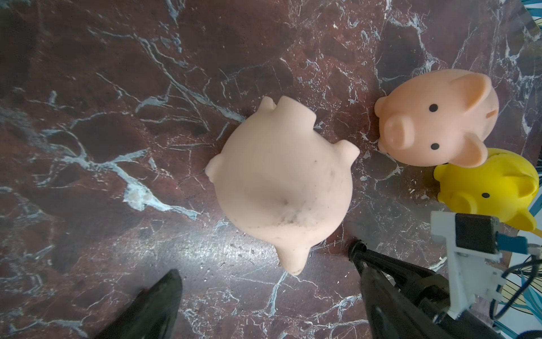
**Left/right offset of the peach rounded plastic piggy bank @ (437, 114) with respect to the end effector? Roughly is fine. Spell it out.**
seventeen centimetres right

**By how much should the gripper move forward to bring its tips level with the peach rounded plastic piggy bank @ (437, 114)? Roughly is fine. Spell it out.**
thirteen centimetres

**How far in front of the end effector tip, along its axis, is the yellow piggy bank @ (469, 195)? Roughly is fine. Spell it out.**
seventeen centimetres

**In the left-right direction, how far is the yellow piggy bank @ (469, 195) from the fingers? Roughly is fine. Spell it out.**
thirty centimetres right

